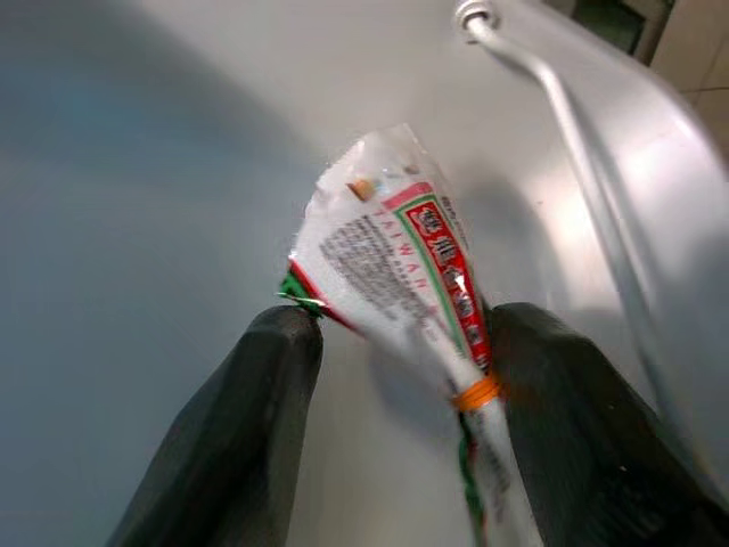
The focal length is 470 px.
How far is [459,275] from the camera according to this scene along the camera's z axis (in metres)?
0.092

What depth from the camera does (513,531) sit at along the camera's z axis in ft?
0.277

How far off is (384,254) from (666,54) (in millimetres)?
1074

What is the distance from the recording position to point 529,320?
85 millimetres

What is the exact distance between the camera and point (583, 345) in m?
0.075

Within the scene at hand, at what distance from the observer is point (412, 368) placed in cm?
8.9

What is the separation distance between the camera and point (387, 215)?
95 millimetres

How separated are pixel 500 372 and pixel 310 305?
0.128 feet

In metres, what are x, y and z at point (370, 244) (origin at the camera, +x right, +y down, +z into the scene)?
(0.001, -0.006, 0.094)

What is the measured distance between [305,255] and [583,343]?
54 millimetres

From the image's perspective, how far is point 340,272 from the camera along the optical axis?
0.094 metres

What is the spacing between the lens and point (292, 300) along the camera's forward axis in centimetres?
9.6

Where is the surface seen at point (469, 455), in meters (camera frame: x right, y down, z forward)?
(0.019, 0.034, 0.087)

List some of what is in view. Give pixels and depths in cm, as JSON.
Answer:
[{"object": "white printed packet", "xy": [399, 268], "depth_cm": 9.3}]

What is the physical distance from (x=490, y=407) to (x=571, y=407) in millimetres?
21
